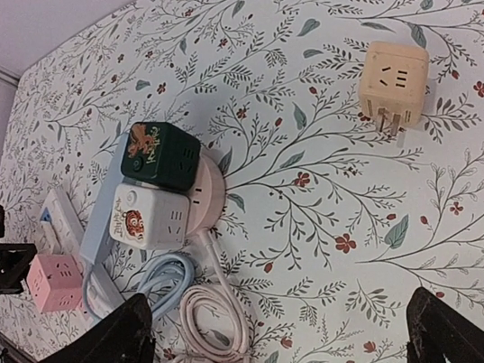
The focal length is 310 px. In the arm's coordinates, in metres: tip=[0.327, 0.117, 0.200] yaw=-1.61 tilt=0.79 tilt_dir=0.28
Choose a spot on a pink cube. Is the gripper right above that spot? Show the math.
Pink cube: pixel (54, 277)
Spot straight below the gripper: (341, 270)
Error right in the image ≈ -0.335 m
Error up in the image ≈ -0.031 m
Image right, in the arm's axes = (cos(yaw), sin(yaw)) = (cos(-1.61), sin(-1.61)) = (-0.039, -0.999)
Image up, in the arm's axes = (-sin(yaw), cos(yaw)) = (0.999, -0.039)
Move = error right * image right + error up * image up = -0.335 * (-0.039, -0.999) + (-0.031) * (0.999, -0.039) = (-0.018, 0.336) m
New position = tip + move = (0.327, 0.117) + (-0.018, 0.336) = (0.309, 0.453) m
Length of the move = sqrt((-0.018)^2 + 0.336^2) = 0.336 m
Lined up (within 0.02 m)? 0.336 >= 0.02, so no
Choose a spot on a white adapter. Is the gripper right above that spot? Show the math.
White adapter: pixel (149, 220)
Spot straight below the gripper: (341, 270)
Error right in the image ≈ -0.154 m
Error up in the image ≈ 0.044 m
Image right, in the arm's axes = (cos(yaw), sin(yaw)) = (cos(-1.61), sin(-1.61)) = (-0.039, -0.999)
Image up, in the arm's axes = (-sin(yaw), cos(yaw)) = (0.999, -0.039)
Move = error right * image right + error up * image up = -0.154 * (-0.039, -0.999) + 0.044 * (0.999, -0.039) = (0.050, 0.152) m
New position = tip + move = (0.327, 0.117) + (0.050, 0.152) = (0.377, 0.269) m
Length of the move = sqrt(0.050^2 + 0.152^2) = 0.160 m
Lined up (within 0.02 m)? 0.160 >= 0.02, so no
